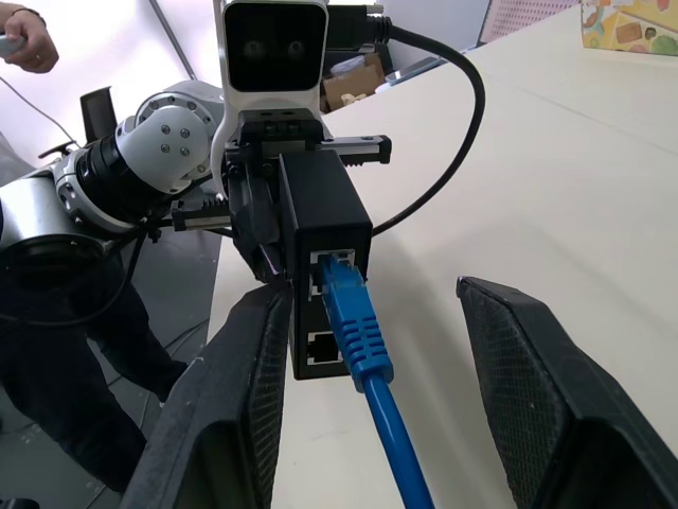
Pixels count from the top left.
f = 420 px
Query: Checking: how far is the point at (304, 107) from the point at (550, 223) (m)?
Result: around 0.209 m
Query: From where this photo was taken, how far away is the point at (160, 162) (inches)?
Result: around 10.2 in
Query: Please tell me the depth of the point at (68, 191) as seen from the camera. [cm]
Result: around 27.3 cm
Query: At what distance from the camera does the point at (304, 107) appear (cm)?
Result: around 18.5 cm
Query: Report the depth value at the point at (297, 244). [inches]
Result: around 4.8 in
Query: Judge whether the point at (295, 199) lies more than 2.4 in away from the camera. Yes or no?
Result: yes
